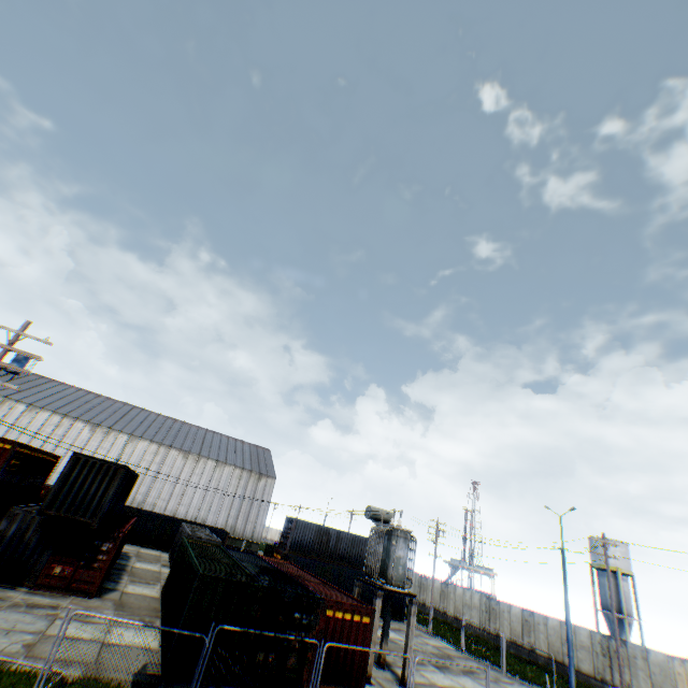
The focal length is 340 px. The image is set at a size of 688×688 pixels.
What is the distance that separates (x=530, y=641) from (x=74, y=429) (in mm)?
58311

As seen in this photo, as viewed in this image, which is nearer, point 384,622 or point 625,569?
point 384,622

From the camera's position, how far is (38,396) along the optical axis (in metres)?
50.2

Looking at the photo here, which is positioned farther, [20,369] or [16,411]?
[16,411]

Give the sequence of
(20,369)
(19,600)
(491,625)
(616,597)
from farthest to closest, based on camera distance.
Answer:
(616,597)
(491,625)
(19,600)
(20,369)

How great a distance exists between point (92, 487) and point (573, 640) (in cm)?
3614

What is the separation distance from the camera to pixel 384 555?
62.1 ft

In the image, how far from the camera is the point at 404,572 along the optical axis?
17766 mm

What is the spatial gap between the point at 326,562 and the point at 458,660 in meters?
13.4

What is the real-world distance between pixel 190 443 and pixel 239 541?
17.1m

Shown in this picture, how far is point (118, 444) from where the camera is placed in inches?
1948

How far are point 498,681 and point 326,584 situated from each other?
1270 cm

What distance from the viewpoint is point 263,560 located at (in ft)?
73.0

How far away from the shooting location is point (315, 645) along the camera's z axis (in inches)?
539

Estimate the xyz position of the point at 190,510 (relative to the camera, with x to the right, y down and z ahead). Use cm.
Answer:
(-2199, 2384, 4938)

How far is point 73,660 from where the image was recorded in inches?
437

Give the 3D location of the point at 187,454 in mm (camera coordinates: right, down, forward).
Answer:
(-24155, 17017, 53125)

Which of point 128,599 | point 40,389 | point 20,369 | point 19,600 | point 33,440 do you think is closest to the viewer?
point 20,369

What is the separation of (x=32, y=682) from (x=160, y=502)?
1738 inches

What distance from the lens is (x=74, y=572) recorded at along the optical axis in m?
17.1

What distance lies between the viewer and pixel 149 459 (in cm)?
5031

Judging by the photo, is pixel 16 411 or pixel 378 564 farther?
pixel 16 411

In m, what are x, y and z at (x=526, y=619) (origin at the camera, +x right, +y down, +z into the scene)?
(16.32, 24.70, 30.81)
